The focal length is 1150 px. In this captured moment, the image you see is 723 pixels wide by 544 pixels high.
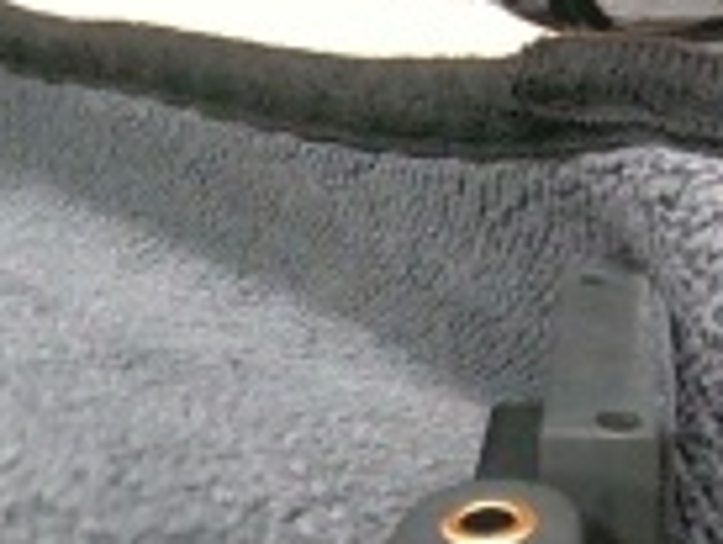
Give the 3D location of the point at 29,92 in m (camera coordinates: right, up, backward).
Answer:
(-0.045, 0.025, -0.181)

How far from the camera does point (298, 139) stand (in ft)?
0.468

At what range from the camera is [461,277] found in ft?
0.415

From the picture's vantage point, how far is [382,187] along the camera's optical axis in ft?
0.437

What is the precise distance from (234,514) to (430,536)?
29 millimetres

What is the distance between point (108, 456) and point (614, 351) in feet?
0.134

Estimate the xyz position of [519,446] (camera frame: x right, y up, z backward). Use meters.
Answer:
(0.012, -0.013, -0.085)

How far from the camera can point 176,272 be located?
0.165 meters

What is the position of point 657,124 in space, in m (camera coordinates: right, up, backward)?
(0.027, 0.014, -0.103)

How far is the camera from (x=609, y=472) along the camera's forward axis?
0.074 metres

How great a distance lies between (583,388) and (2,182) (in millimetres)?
126

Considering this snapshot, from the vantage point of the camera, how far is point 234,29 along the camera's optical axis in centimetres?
47.6

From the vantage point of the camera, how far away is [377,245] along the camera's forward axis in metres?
0.137

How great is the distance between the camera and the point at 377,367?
0.443ft

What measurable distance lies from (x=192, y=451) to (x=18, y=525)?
0.62 inches

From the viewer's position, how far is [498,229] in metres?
0.120
